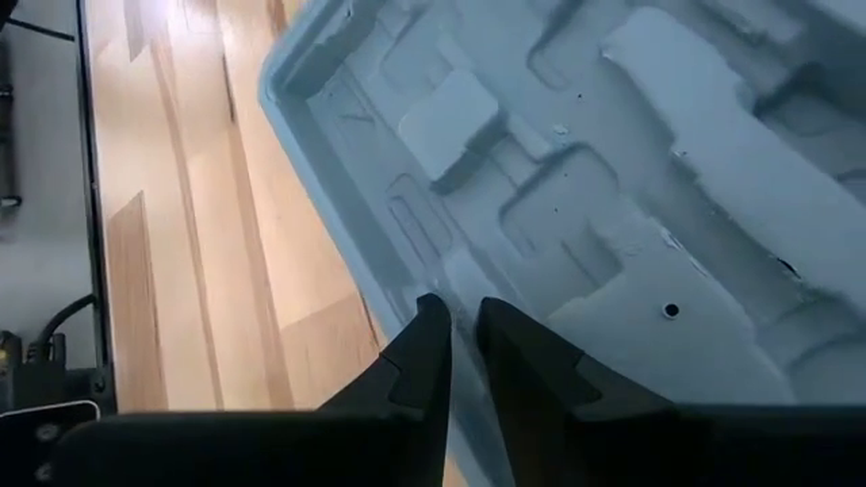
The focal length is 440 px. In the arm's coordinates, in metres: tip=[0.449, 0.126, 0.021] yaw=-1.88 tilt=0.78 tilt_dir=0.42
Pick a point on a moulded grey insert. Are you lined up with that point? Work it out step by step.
Moulded grey insert: pixel (582, 160)
Spot straight below the gripper: (508, 321)
Gap right in the image ≈ 0.027 m
Gap up in the image ≈ 0.038 m
Image right, in the arm's axes = (cos(yaw), sin(yaw)) = (cos(-1.88), sin(-1.88)) = (-0.304, -0.953)
Image up, in the arm's axes = (-sin(yaw), cos(yaw)) = (0.953, -0.304)
Move = gap right × image right + gap up × image up = 0.027 × (-0.304, -0.953) + 0.038 × (0.953, -0.304) = (0.028, -0.037) m
Target = tip + move = (0.449, 0.126) + (0.028, -0.037) = (0.477, 0.089) m
Distance to move = √(0.028² + (-0.037)²) = 0.046 m
Lined up (within 0.02 m)? 0.046 ≥ 0.02, so no
